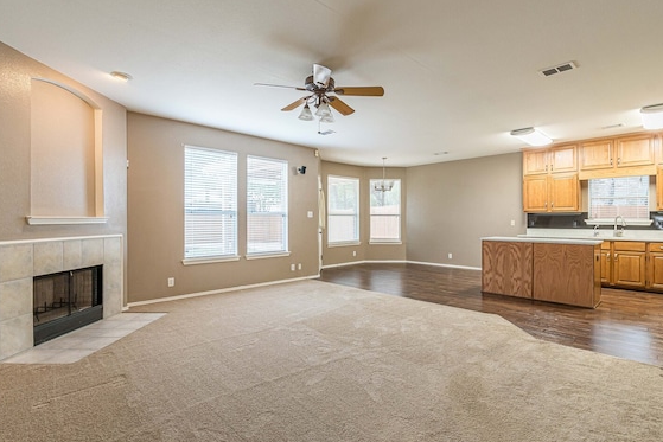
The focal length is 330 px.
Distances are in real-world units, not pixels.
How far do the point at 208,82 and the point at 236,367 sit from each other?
9.81 ft

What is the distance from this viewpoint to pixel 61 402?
91.4 inches

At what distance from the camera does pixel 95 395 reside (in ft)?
7.92

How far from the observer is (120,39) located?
291 centimetres

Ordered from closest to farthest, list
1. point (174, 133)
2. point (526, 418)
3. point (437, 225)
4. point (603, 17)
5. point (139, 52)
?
point (526, 418) → point (603, 17) → point (139, 52) → point (174, 133) → point (437, 225)

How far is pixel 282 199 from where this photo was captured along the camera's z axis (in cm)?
655

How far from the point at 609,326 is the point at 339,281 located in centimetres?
421

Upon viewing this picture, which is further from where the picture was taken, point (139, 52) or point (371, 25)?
point (139, 52)

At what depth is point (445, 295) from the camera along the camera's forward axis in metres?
5.31

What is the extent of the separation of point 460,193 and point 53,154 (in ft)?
25.4

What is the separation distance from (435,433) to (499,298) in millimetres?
3831

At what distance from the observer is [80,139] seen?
409 centimetres

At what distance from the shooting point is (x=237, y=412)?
2.14 m

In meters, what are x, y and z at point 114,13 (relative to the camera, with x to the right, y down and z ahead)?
(-1.61, -1.55, 2.53)

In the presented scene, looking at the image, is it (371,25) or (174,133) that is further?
(174,133)

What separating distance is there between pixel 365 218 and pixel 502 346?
650 cm

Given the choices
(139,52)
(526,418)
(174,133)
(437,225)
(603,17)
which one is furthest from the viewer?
(437,225)

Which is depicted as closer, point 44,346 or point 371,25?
point 371,25

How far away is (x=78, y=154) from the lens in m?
4.07

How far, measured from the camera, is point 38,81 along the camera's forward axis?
3585mm

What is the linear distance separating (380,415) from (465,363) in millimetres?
1099

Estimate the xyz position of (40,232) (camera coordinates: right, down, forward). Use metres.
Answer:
(-2.94, 0.12, 3.48)

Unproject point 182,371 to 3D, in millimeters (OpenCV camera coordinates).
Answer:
(-1210, 1227, 2750)
